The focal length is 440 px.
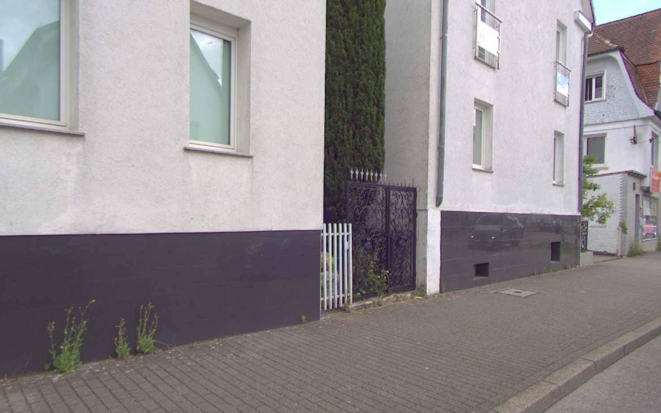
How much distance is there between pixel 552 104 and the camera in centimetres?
1221

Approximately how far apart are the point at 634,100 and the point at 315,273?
21580 mm

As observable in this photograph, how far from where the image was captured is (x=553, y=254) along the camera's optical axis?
13.2 metres

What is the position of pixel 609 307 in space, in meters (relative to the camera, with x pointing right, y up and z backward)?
(4.53, -1.60, -7.55)

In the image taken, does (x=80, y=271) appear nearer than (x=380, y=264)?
Yes

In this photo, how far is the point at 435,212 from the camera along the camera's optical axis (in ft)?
26.5

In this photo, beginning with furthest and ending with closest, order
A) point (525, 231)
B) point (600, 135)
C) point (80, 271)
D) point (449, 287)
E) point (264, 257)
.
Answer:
point (600, 135), point (525, 231), point (449, 287), point (264, 257), point (80, 271)

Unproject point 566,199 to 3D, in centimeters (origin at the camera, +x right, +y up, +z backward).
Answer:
(667, 18, -1315)

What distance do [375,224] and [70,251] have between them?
5970mm

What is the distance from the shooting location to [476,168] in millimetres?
9181

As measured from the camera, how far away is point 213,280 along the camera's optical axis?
4667 millimetres

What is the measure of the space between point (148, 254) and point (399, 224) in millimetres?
4650

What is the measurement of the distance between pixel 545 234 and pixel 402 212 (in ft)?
18.2

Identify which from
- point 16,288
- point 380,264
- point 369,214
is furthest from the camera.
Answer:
point 380,264

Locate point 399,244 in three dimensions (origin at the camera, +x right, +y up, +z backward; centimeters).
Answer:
(117, -62, -768)

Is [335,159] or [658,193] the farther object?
[658,193]

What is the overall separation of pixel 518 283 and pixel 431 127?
4.08m

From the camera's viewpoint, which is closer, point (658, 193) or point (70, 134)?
point (70, 134)

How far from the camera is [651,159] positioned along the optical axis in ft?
69.0

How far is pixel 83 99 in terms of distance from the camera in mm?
3749

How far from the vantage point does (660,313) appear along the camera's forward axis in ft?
23.8

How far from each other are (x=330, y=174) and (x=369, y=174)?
628 mm

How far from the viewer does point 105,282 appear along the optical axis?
3814mm
